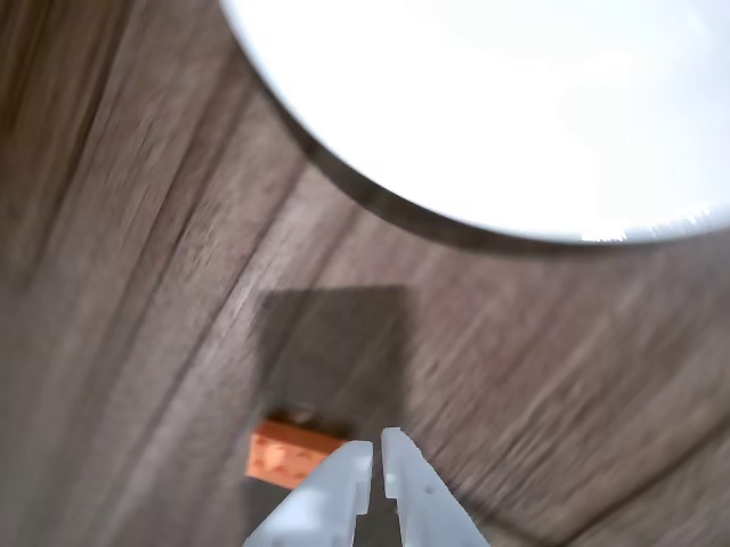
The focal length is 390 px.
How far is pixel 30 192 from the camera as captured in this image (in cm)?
18.1

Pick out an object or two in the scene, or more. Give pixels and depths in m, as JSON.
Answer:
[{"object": "lego block", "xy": [291, 452], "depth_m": 0.143}, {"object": "plate", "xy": [502, 103], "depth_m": 0.104}]

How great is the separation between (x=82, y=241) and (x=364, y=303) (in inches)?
5.11

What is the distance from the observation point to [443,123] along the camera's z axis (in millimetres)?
105

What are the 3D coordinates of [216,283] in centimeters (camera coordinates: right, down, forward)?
(-4.7, -0.6, 15.8)

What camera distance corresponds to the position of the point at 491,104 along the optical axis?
10.4cm

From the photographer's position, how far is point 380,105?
10.7 cm

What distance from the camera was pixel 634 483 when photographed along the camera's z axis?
0.403 feet

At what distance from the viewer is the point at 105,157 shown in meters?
0.17

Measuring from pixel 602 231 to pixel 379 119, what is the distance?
0.06m

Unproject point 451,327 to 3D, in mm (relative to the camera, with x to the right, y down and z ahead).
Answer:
(40, 10, 133)

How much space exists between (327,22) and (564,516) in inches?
6.63

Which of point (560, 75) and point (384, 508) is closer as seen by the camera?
point (560, 75)

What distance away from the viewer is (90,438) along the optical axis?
191 mm

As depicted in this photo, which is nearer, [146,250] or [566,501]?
[566,501]

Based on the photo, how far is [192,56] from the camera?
5.79 inches

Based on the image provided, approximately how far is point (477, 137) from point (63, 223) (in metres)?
0.17
